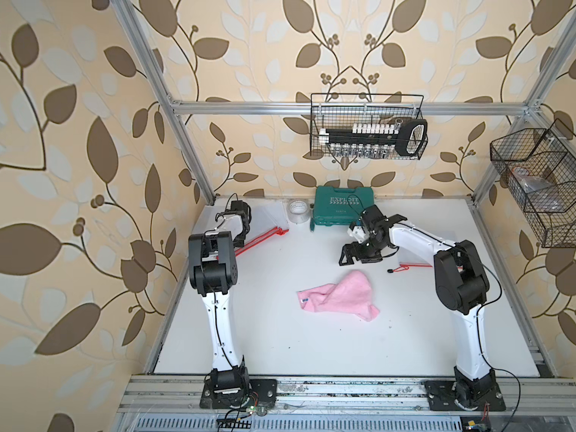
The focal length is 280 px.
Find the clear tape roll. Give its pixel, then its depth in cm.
(298, 211), 117.8 cm
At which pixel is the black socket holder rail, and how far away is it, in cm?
(371, 140), 85.7 cm
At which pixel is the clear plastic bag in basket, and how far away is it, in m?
(543, 195), 0.713 m
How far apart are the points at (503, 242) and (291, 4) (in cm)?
110.5
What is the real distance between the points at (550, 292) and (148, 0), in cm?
142.2
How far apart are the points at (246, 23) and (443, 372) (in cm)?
112.0
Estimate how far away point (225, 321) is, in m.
0.641
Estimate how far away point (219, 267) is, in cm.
62.5
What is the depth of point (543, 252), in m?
0.889
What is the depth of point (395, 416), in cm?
72.5
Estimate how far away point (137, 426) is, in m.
0.714
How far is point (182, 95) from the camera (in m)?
0.922
